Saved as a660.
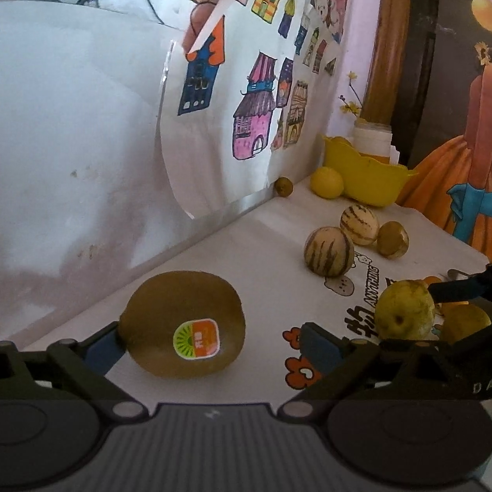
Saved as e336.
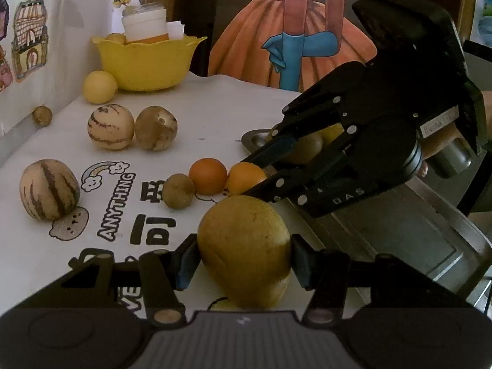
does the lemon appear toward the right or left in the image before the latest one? right
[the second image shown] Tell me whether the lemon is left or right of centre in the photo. left
